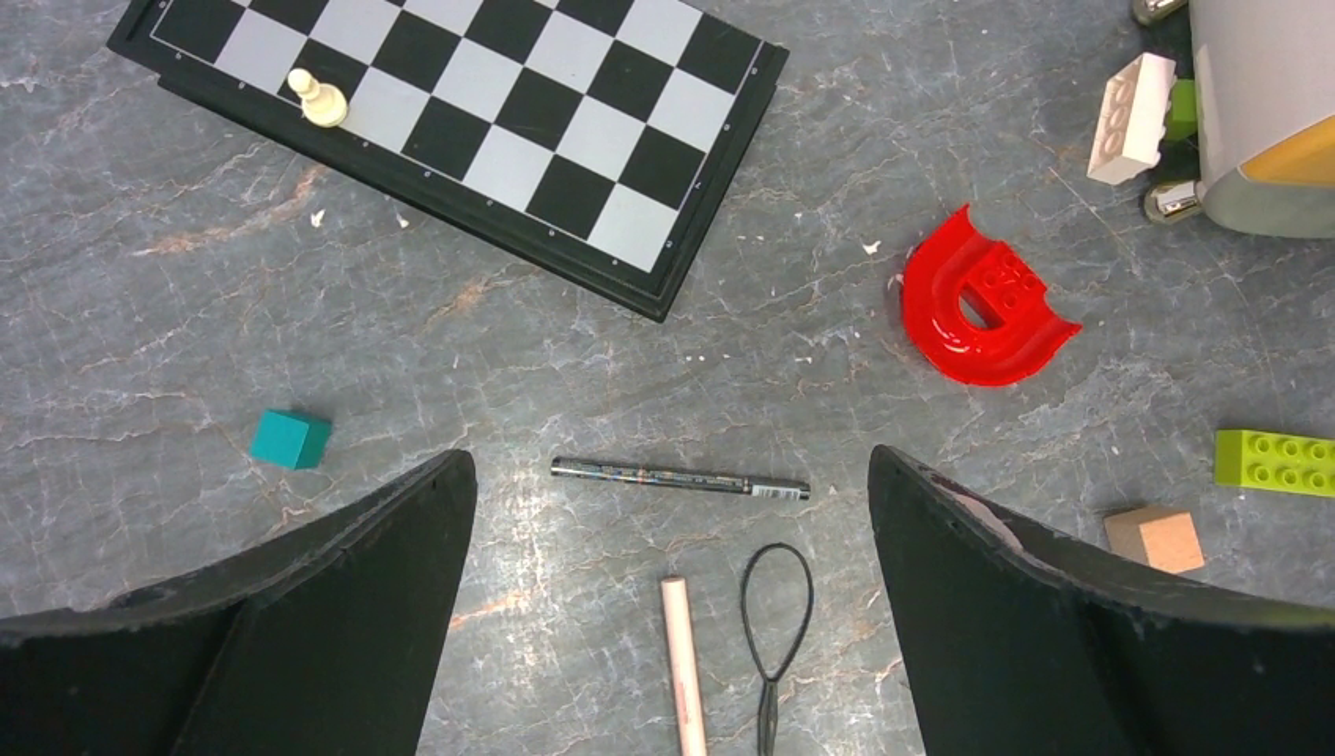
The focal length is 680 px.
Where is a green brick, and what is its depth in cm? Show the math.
Pixel: (1263, 460)
Edge pixels: (1272, 490), (1279, 435)
Size in pixels = √((1279 - 1272)² + (490 - 435)²) = 55 px
Real size ≈ 3.1 cm
Distance = focal length × real size / size in pixels = 680 × 3.1 / 55 = 38.3 cm
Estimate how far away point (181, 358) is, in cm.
36.9
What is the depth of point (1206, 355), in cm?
39.9
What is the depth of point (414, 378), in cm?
37.5
